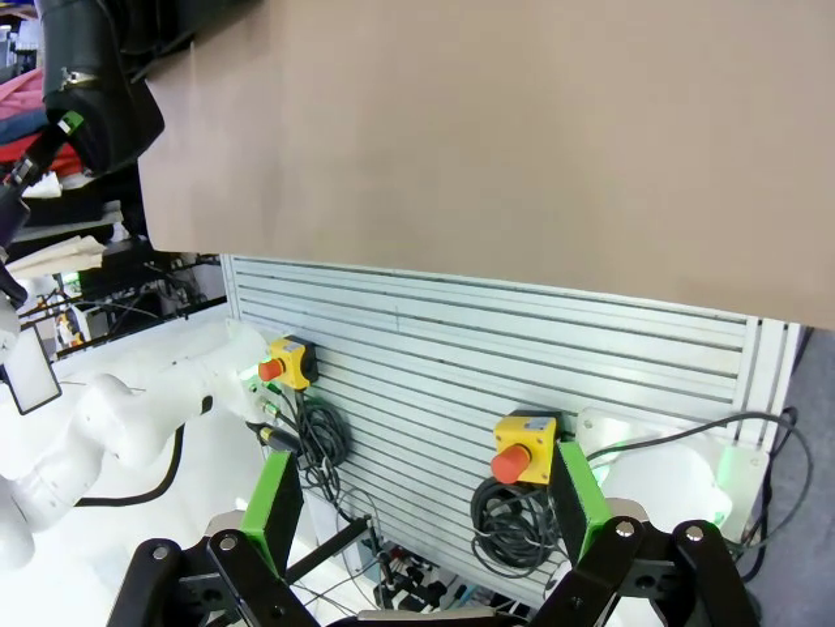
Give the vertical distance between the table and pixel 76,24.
25.4 cm
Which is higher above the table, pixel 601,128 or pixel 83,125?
pixel 83,125
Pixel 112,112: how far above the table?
21.7 cm
